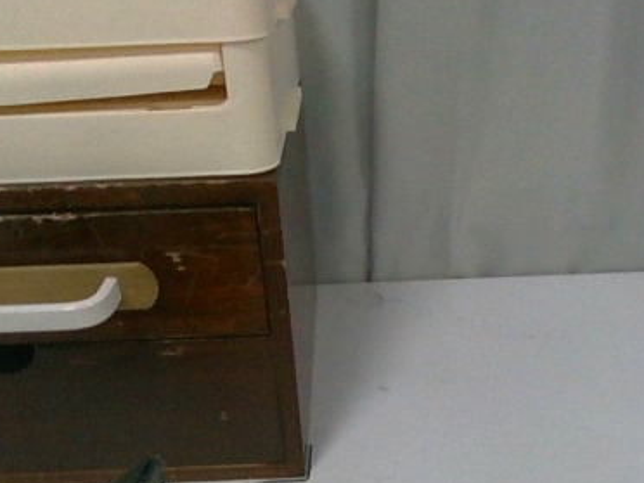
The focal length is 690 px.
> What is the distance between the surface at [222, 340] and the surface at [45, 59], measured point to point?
17.3 centimeters
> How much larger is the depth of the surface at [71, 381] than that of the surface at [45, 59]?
7.6 centimeters
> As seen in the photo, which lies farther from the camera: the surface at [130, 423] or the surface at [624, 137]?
the surface at [624, 137]
